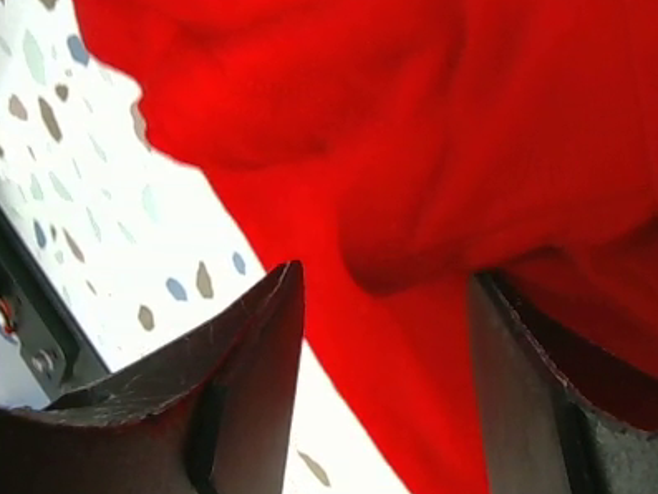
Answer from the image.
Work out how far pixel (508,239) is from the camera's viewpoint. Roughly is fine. Looks like 13 cm.
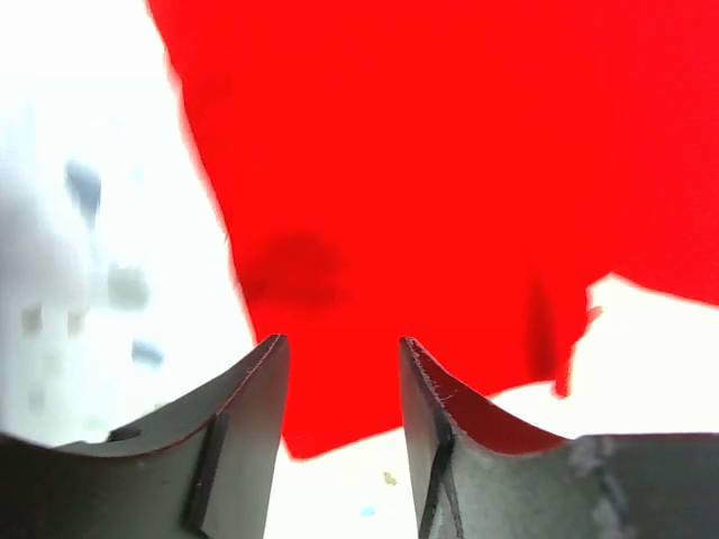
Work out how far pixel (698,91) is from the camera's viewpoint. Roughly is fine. Looks like 19 cm.
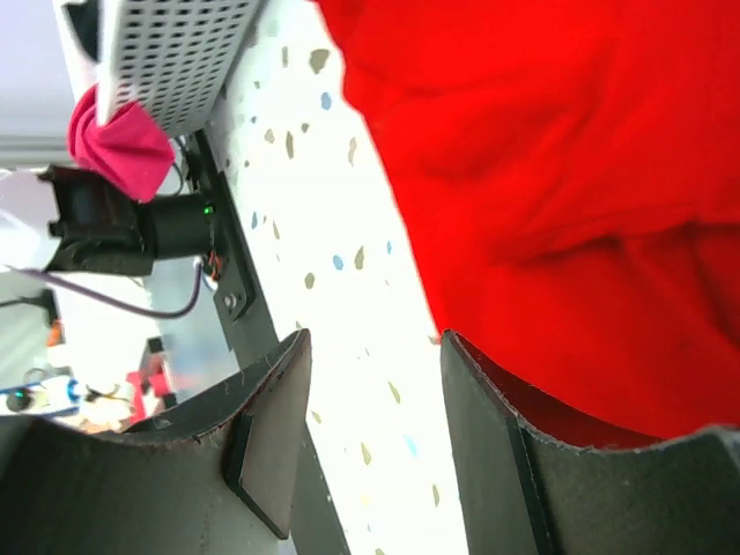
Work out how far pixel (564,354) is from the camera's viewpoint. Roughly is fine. Looks like 17 cm.
